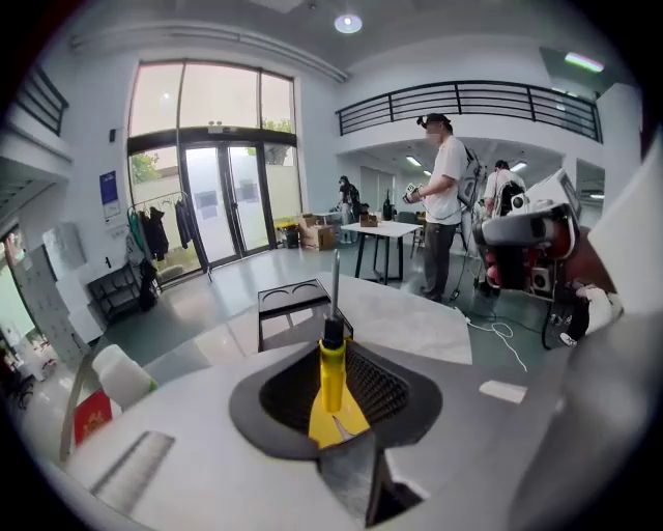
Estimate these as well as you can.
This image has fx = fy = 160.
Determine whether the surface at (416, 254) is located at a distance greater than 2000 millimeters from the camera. yes
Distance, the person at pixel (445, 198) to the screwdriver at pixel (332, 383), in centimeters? about 142.6 centimeters
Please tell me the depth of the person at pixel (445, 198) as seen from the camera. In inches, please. about 40.1 inches
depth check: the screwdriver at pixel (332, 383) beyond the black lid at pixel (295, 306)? no
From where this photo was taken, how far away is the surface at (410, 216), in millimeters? about 2562 millimeters
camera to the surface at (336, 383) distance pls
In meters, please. about 0.111 meters
